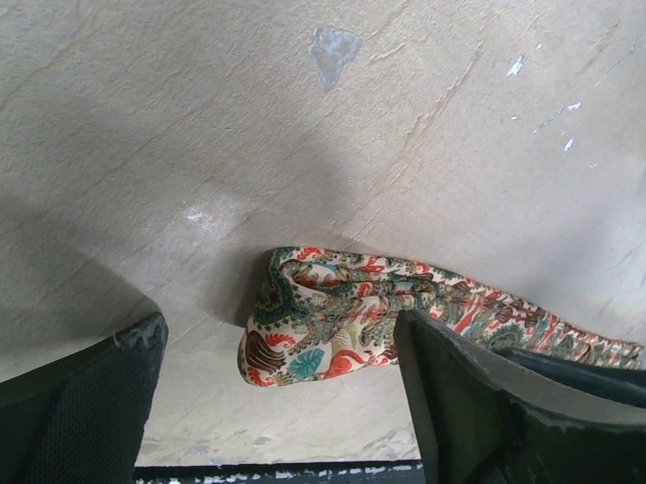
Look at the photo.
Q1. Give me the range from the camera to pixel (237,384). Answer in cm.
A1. 18.8

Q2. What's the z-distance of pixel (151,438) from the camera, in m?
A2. 0.178

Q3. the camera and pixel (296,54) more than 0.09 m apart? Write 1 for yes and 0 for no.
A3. 1

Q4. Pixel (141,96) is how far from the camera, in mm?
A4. 108

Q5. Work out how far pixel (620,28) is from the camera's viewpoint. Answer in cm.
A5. 19.1

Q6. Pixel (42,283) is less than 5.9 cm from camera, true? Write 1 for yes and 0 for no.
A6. 0

